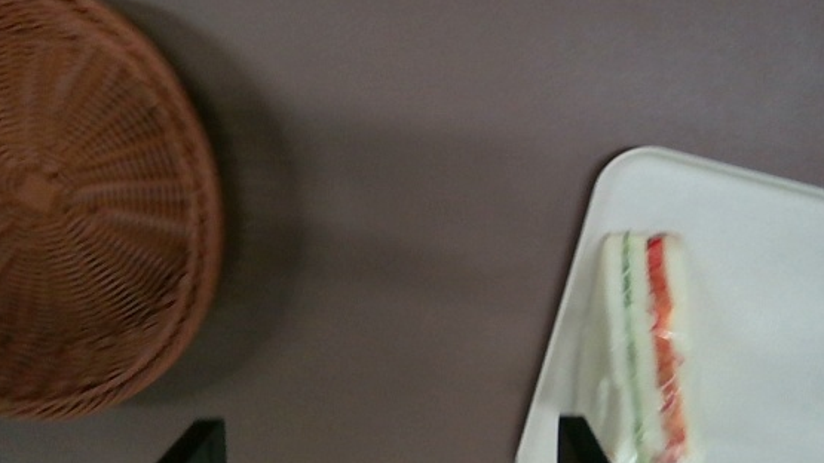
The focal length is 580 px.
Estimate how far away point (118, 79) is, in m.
0.377
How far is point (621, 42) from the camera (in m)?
0.364
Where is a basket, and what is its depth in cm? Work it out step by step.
Pixel: (109, 218)
Opposite edges: (109, 9), (109, 405)
Span in pixels = 405 − 9 = 396 px
True span ≈ 24.9 cm
Depth = focal length × true span ÷ span in pixels = 580 × 24.9 ÷ 396 = 36.5 cm
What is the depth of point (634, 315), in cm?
34.3
